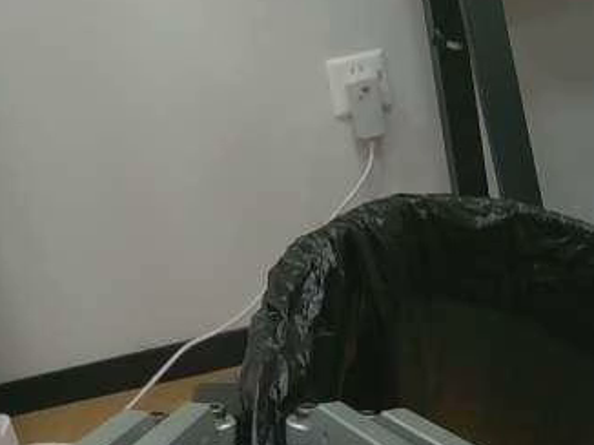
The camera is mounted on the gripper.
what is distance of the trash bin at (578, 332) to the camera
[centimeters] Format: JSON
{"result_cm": 28.2}
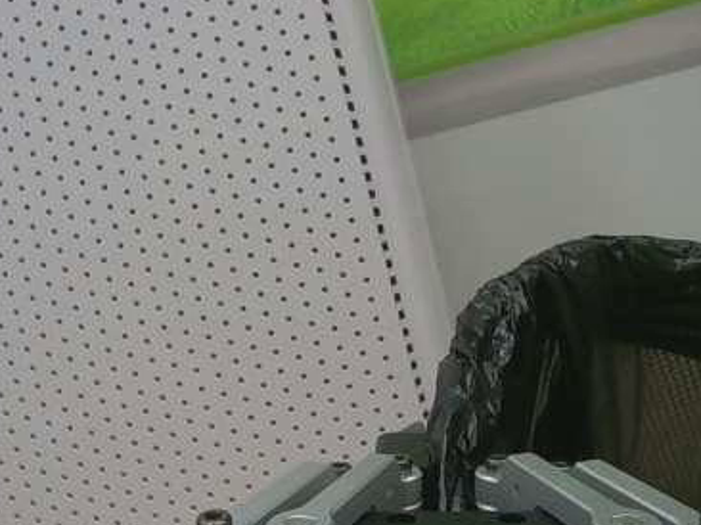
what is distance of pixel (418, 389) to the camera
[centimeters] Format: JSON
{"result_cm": 59.7}
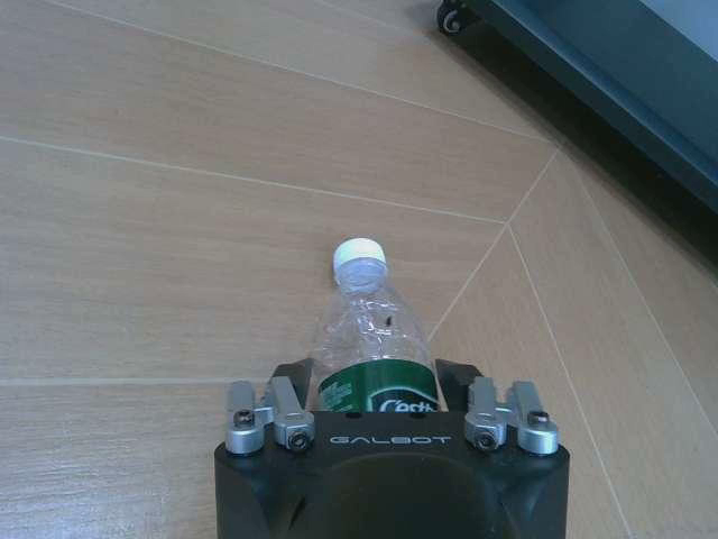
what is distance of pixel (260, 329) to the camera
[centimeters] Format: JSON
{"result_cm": 24.7}
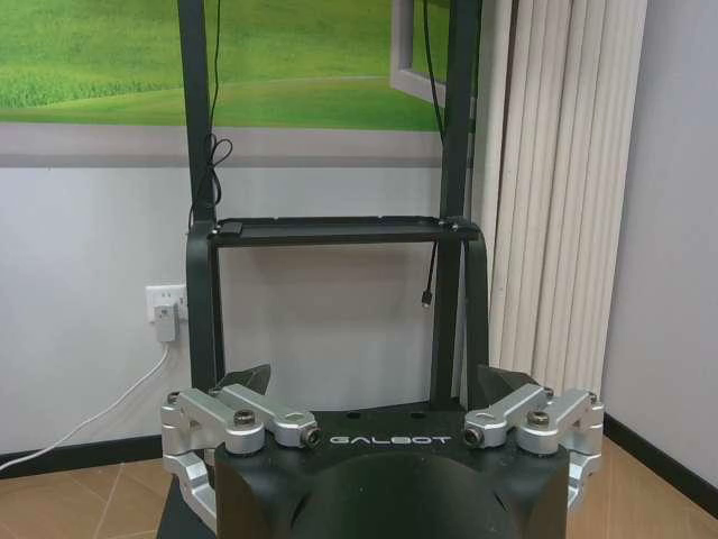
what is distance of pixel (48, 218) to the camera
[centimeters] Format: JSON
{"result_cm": 89.0}
